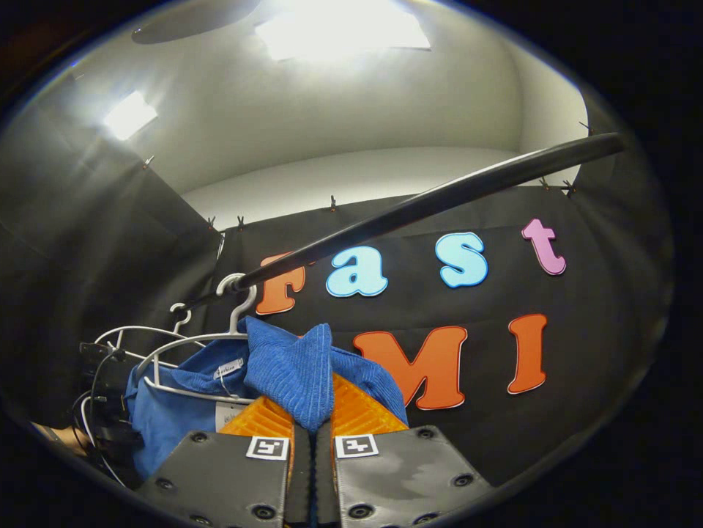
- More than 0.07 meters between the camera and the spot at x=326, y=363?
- Yes.
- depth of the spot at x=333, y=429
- 0.077 meters.
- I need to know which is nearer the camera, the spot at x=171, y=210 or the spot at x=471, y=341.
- The spot at x=471, y=341.
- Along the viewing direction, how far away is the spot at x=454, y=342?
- 0.691 meters.
